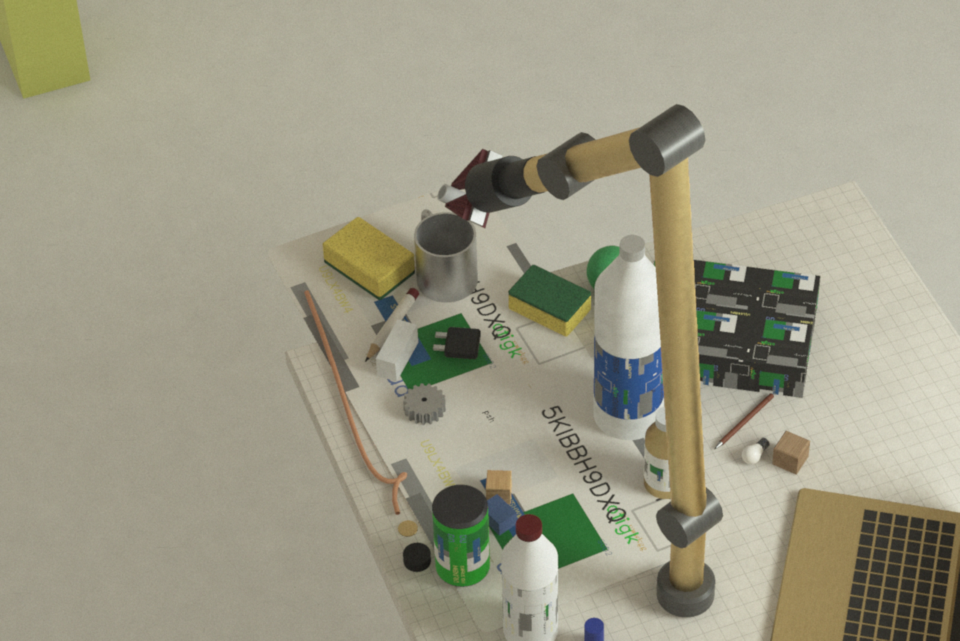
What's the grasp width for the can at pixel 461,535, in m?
0.06m.
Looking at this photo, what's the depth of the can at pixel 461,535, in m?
3.26m.
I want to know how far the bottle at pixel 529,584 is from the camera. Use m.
3.18m.
